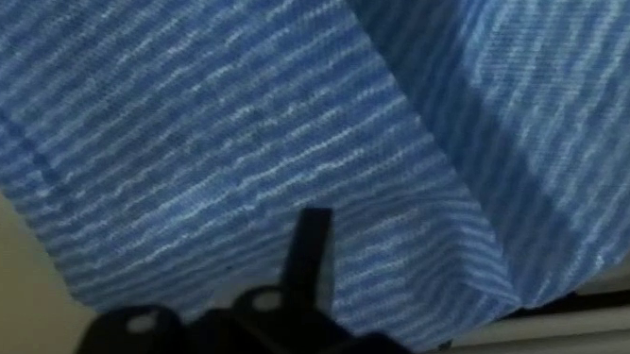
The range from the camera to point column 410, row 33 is 20.9 cm.
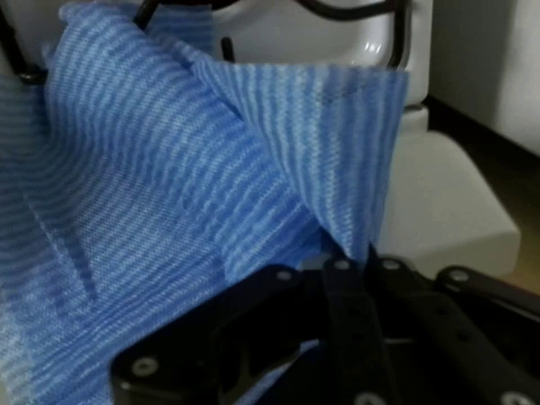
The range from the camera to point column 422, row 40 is 27.0 cm.
